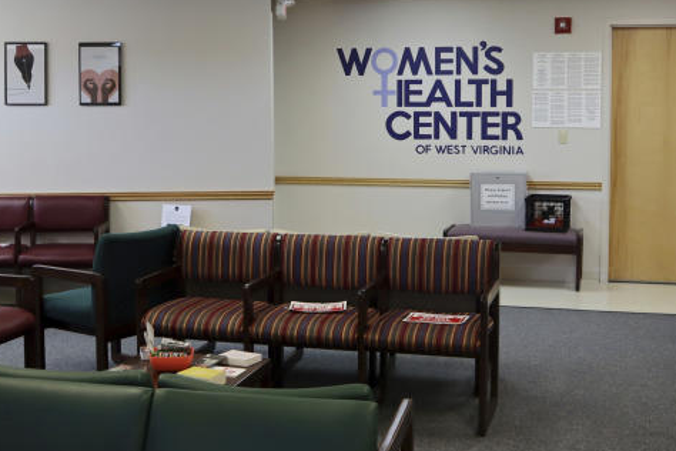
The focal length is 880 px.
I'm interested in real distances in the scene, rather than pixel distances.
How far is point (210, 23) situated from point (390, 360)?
127 inches

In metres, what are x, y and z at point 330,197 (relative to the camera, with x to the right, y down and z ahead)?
(-0.08, -0.29, 8.86)

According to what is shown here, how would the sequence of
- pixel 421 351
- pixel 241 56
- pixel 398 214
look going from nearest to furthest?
pixel 421 351
pixel 241 56
pixel 398 214

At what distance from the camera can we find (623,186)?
8266 millimetres

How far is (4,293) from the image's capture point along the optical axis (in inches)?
294

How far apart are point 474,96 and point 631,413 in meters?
4.13

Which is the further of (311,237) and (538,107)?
(538,107)

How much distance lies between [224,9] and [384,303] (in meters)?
3.23

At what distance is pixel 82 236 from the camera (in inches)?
296

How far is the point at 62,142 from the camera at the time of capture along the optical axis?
7425mm

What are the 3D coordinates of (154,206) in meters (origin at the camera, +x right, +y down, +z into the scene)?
(-1.56, -0.17, 7.47)

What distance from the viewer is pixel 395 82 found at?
28.0 ft

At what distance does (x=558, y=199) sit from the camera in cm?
812

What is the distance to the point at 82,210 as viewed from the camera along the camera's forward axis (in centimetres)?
733

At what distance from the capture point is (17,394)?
2505mm

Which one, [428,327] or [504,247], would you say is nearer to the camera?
[428,327]

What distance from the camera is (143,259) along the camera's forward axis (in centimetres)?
539

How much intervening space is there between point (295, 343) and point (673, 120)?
16.0 ft

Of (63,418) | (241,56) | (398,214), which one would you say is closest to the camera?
(63,418)

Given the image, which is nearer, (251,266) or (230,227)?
(251,266)

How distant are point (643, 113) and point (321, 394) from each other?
650 centimetres

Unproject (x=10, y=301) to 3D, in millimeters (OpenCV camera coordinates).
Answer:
(-2780, 643, 7460)

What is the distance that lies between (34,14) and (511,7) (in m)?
4.29
